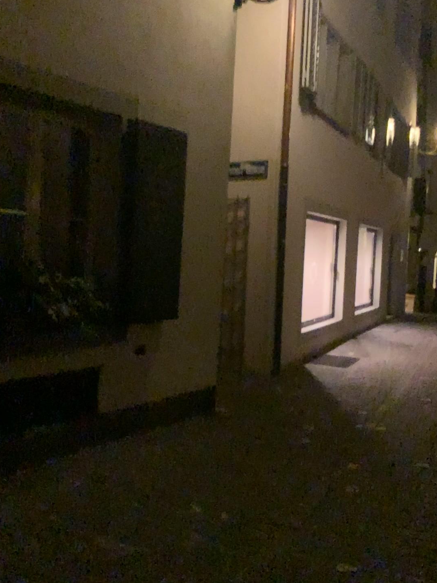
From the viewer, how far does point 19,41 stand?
3.99 metres

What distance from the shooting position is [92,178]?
4783 mm

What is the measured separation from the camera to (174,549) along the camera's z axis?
134 inches

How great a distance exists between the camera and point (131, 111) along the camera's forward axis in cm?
487

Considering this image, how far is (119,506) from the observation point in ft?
12.5

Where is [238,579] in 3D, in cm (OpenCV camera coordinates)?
(10, 137, 317)

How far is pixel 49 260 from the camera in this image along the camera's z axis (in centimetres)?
425

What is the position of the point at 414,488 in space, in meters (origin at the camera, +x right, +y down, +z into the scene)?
(1.28, 1.28, 4.29)

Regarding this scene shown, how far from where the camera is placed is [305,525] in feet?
12.4

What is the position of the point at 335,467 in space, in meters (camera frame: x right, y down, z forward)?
(0.83, 1.24, 4.63)

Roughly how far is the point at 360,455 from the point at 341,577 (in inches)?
67.6

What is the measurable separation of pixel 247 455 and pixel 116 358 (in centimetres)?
121

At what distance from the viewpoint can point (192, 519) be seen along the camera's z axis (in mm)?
3751

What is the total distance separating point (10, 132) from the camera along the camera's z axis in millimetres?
4123
